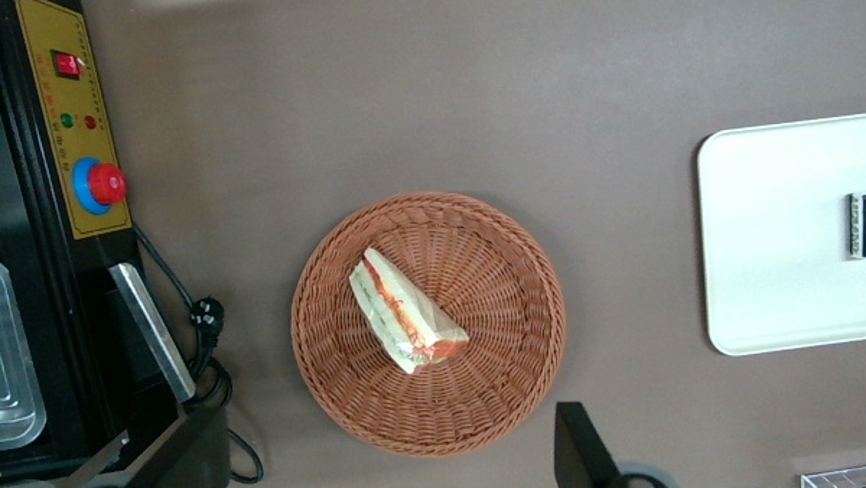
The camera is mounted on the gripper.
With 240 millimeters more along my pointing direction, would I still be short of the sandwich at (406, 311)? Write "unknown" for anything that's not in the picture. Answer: Yes
